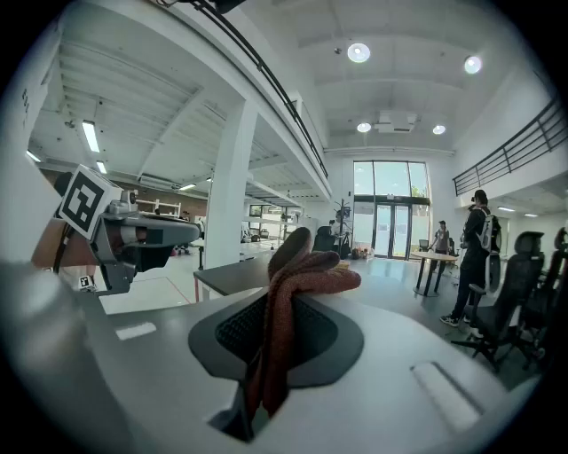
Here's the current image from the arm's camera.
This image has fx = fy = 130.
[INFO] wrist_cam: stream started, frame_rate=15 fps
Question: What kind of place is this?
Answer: A large, bright indoor workspace

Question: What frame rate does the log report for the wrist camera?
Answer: 15 fps

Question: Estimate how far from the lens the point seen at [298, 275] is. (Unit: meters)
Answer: The distance between the lens and the point seen at [298, 275] is 0.09 m.

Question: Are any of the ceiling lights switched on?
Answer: Yes, several ceiling lights are glowing.

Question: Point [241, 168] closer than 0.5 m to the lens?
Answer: No

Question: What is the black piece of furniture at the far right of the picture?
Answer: An office chair

